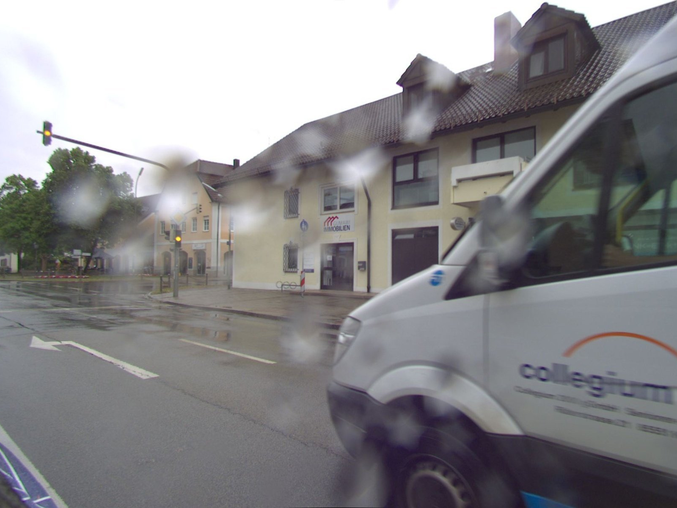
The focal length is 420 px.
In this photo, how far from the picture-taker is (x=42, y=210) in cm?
4457

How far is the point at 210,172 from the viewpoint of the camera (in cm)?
4936

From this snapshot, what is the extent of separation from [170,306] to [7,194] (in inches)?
2655

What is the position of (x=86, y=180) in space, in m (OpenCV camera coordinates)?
(-25.93, -7.44, 44.00)

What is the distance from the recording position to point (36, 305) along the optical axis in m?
14.9

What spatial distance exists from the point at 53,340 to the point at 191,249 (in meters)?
41.6

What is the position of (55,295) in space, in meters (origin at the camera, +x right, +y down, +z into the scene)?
(-12.99, 1.87, 19.67)

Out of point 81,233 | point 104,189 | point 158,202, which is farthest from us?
point 158,202

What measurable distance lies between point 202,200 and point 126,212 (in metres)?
8.14

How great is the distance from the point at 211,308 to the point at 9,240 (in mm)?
54915

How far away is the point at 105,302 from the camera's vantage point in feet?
55.6

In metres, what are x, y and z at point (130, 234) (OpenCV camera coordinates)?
(-23.99, -2.16, 49.20)

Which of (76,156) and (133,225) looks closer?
(76,156)

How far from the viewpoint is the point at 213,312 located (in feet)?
47.0

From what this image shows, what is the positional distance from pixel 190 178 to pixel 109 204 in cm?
889

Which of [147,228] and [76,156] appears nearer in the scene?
[76,156]

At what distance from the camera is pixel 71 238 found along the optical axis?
4306 centimetres

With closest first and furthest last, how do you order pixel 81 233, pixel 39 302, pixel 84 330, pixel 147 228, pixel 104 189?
pixel 84 330 < pixel 39 302 < pixel 81 233 < pixel 104 189 < pixel 147 228

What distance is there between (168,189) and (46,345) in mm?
47559

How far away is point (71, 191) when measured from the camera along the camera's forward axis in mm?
44548

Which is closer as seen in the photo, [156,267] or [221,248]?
[221,248]

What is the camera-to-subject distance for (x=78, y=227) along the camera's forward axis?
139ft

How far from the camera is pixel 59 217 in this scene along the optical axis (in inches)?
1644
